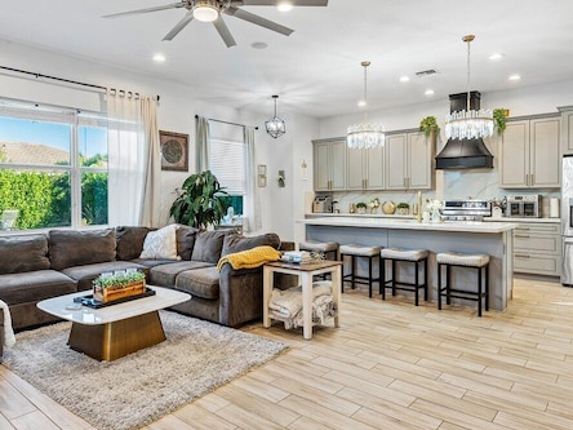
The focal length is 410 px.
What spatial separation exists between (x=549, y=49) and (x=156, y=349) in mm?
5230

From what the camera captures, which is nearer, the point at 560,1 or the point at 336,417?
the point at 336,417

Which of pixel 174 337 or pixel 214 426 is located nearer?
pixel 214 426

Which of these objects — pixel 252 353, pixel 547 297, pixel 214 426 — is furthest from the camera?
pixel 547 297

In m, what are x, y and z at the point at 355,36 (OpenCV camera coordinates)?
(0.71, -1.86, 4.36)

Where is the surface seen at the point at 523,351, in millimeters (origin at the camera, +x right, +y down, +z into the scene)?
(1914, 1112, 3490)

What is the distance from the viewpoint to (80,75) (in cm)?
493

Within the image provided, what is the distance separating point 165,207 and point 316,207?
3488 mm

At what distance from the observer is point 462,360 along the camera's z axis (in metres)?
3.27

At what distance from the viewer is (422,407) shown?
2538mm

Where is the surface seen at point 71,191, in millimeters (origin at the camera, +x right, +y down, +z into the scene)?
(-2736, -295, 5040)

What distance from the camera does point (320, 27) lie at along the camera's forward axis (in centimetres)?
412

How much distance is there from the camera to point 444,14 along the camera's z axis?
388 cm

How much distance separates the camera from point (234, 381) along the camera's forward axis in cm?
280

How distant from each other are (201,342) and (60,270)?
197 centimetres

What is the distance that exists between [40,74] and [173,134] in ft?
6.27

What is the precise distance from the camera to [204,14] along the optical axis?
2.78 meters

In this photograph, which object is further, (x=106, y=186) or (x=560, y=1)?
(x=106, y=186)

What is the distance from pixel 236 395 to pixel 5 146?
3915mm

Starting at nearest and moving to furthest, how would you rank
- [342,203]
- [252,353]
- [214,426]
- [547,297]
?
[214,426]
[252,353]
[547,297]
[342,203]

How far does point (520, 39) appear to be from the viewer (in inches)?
178

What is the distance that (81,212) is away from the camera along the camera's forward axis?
5.13m

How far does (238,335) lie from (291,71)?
355 centimetres
